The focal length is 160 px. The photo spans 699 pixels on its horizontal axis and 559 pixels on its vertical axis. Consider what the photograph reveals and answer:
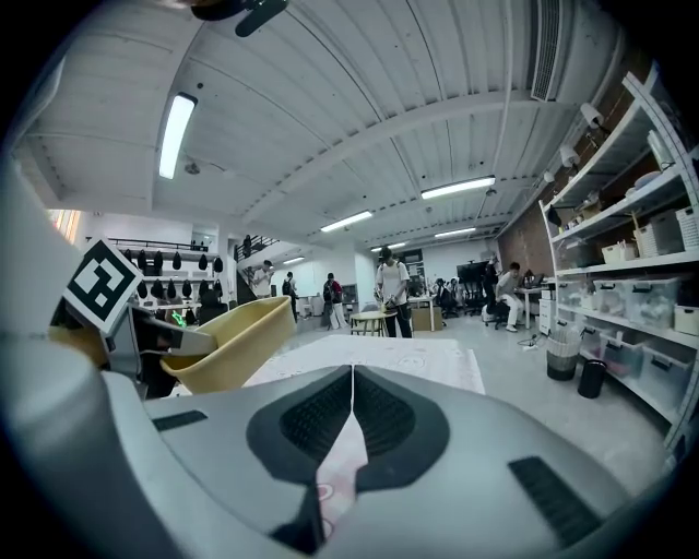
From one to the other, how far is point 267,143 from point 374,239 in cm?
417.9

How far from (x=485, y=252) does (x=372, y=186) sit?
14.103 feet

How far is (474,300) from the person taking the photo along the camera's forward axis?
14.396 ft

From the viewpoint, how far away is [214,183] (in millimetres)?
2010

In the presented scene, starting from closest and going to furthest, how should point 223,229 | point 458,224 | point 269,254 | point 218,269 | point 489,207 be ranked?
1. point 218,269
2. point 223,229
3. point 489,207
4. point 458,224
5. point 269,254

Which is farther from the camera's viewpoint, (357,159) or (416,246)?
(416,246)

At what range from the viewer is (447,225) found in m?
4.55

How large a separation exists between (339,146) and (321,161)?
314 millimetres

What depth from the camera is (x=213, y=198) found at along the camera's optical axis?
2346mm

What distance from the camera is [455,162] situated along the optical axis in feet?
6.77

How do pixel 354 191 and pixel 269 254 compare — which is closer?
pixel 354 191

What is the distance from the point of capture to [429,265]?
195.27 inches

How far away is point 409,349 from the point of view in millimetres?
602

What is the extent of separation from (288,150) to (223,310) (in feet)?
7.00

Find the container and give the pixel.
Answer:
(224, 344)

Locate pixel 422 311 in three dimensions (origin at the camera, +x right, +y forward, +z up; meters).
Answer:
(1.548, 3.445, -0.673)

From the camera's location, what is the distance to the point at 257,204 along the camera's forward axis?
111.98 inches

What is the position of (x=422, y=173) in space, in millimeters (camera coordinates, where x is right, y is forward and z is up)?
(1217, 2433, 1882)
